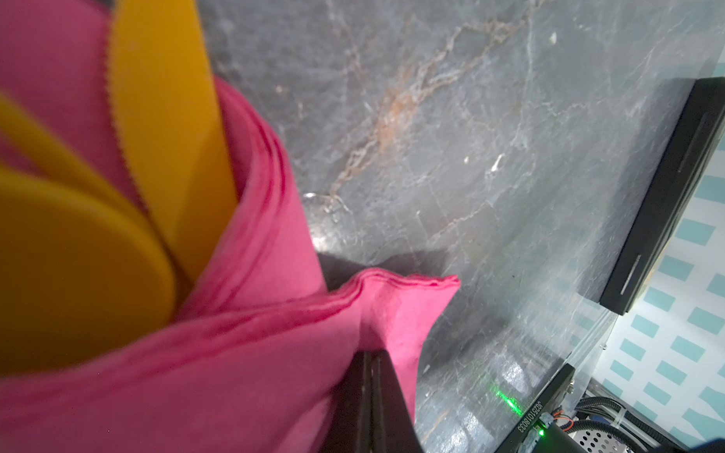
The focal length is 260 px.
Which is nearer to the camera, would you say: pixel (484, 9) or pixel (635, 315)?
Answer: pixel (484, 9)
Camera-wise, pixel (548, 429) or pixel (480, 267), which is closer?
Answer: pixel (480, 267)
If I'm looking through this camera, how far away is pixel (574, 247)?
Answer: 19.4 cm
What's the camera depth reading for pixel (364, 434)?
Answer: 6.5 cm
